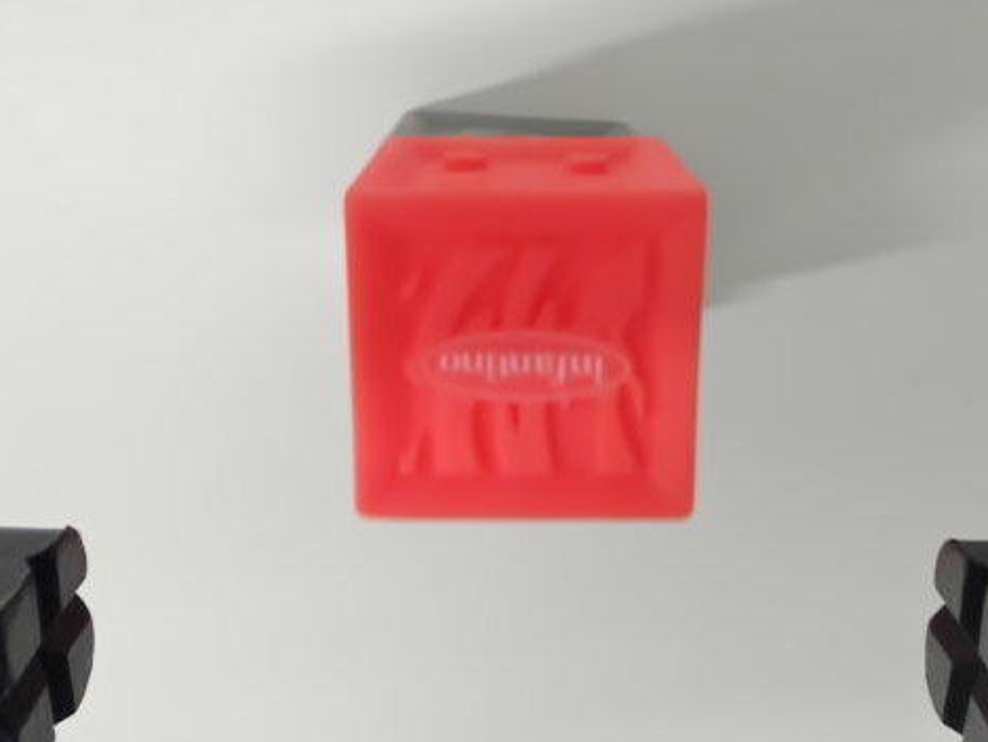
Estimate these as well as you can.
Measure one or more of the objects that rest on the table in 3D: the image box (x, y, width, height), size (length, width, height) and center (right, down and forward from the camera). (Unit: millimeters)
- red toy block: [345, 112, 361, 407], [55, 54, 108], [7, -21, 216] mm

